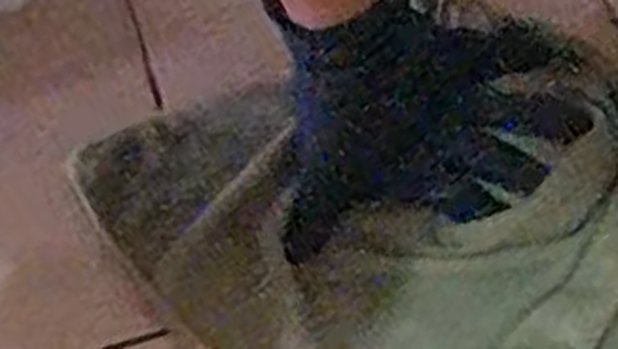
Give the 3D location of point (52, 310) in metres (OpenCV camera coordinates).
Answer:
(-0.123, 0.065, 0.535)

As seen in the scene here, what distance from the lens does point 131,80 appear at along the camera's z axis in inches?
23.44

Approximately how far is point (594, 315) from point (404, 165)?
0.392ft

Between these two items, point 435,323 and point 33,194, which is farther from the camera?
point 33,194

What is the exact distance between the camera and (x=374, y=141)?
0.546 metres

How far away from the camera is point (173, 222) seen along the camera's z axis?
1.801 ft

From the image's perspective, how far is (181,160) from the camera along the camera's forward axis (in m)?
0.566

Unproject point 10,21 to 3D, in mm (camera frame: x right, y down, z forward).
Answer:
(-160, -82, 603)

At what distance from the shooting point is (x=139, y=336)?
1.725 ft

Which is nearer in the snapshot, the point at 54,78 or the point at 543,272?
the point at 543,272

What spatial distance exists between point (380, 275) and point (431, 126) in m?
0.084

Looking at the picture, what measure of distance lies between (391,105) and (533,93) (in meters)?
0.075

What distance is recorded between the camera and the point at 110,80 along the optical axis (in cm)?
59.5

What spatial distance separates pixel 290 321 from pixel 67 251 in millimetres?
117

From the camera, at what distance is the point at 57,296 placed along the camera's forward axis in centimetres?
53.8

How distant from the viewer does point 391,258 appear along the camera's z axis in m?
0.525

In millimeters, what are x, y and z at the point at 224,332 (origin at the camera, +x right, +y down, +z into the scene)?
(-40, 75, 520)

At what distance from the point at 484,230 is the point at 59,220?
0.211m

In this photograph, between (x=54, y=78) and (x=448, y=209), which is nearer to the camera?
(x=448, y=209)

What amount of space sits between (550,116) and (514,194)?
0.155 ft

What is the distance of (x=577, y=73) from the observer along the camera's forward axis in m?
0.569
